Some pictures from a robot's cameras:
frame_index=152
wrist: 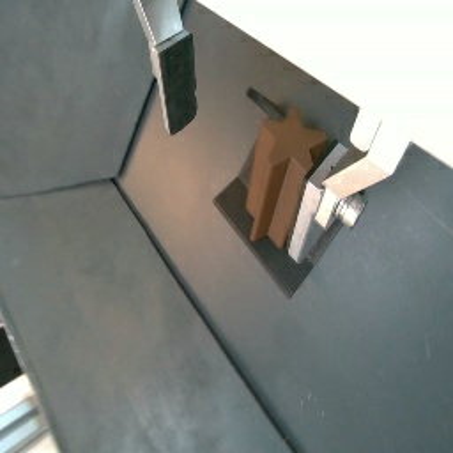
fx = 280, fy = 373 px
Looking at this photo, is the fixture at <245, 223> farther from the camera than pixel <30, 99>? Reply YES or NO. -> NO
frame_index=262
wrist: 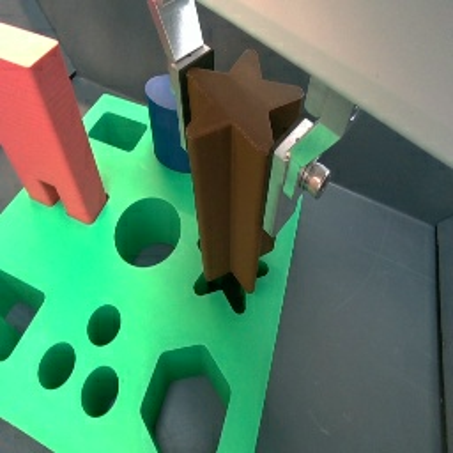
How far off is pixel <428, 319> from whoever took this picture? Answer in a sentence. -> The camera's distance to pixel <428, 319> comes out to 24.7 centimetres.
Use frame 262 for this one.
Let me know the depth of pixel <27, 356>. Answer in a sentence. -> The image puts pixel <27, 356> at a depth of 17.1 centimetres.
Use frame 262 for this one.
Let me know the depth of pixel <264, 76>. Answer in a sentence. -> Looking through the camera, pixel <264, 76> is about 30.9 centimetres away.
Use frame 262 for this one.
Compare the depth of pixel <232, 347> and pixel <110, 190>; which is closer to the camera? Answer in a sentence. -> The nearer to the camera, of pixel <232, 347> and pixel <110, 190>, is pixel <232, 347>.
